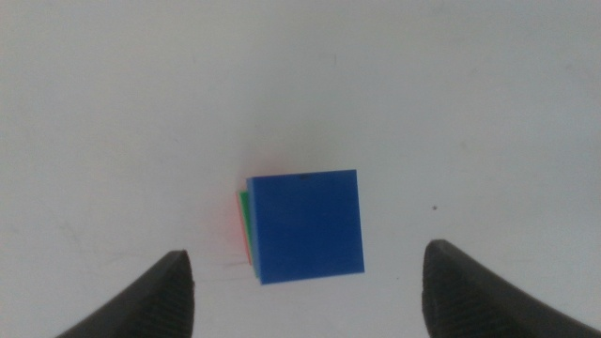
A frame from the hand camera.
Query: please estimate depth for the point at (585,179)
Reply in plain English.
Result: The z-distance from the camera to the point at (585,179) is 40.0cm.
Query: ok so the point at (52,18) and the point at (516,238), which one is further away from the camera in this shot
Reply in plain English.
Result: Ranking the point at (52,18) and the point at (516,238) by depth, the farther comes out as the point at (516,238).
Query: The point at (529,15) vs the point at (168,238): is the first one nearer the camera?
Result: No.
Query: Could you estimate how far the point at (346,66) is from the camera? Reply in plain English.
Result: Relative to the camera, the point at (346,66) sits at a depth of 36.6cm.
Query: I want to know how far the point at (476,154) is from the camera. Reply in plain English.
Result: The distance from the camera to the point at (476,154) is 38.2cm.
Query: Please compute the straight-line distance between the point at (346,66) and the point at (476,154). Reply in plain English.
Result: The point at (346,66) and the point at (476,154) are 14.1cm apart.
